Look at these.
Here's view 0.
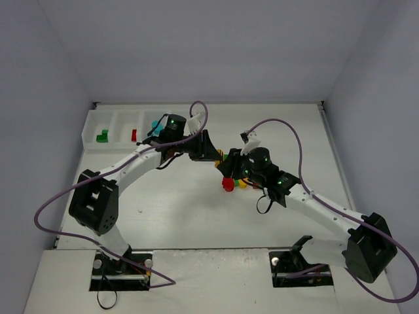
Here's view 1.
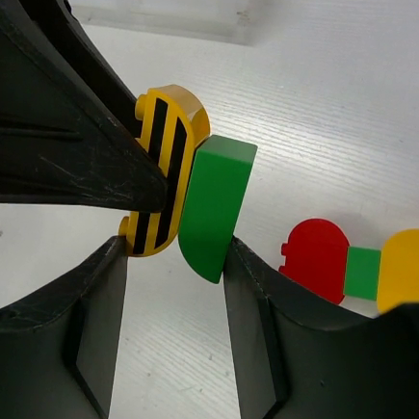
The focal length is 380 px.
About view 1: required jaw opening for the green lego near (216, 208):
1.9 centimetres
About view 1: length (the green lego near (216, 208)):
4.9 centimetres
